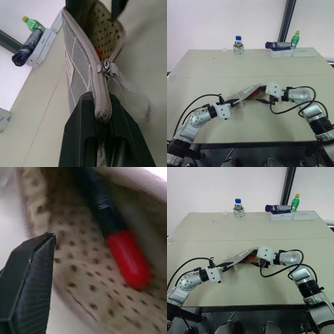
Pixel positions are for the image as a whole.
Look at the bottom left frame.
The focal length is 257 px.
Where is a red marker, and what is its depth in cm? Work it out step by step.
Position in the image: (127, 260)
Opposite edges: (98, 225), (120, 214)
Apparent span = √((120 - 98)² + (225 - 214)²) = 25 px
Real span ≈ 1.5 cm
Distance = focal length × real span / apparent span = 257 × 1.5 / 25 = 15.4 cm
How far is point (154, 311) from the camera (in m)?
0.125
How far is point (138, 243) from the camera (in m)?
0.153
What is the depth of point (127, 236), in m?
0.151
